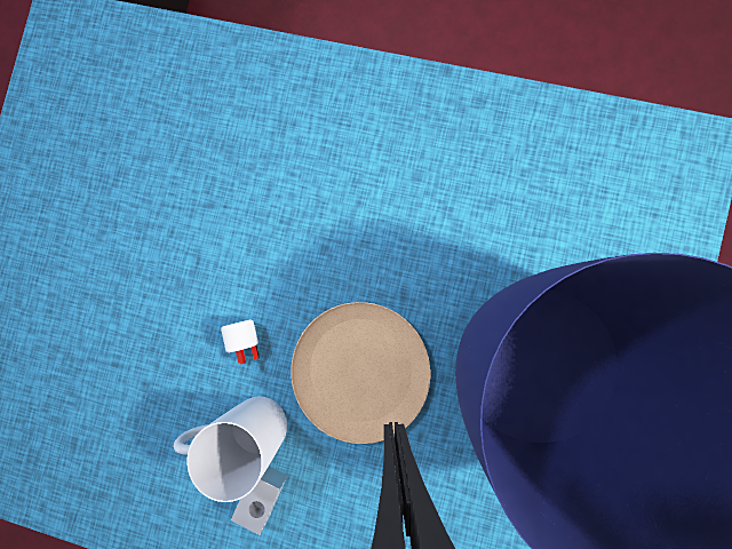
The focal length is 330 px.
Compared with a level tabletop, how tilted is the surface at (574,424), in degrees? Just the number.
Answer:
0
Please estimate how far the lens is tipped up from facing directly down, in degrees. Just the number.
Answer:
5
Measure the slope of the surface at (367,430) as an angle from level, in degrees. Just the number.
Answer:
24
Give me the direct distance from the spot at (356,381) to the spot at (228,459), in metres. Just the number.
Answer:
0.184
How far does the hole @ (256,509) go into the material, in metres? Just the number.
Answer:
0.017
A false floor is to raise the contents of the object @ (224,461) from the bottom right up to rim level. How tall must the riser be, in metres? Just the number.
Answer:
0.091
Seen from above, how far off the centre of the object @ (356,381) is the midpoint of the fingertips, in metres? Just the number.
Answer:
0.067
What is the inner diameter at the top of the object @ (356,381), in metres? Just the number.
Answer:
0.177
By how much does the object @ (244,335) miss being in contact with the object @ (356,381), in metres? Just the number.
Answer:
0.046
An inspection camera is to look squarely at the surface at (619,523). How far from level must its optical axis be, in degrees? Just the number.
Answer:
4
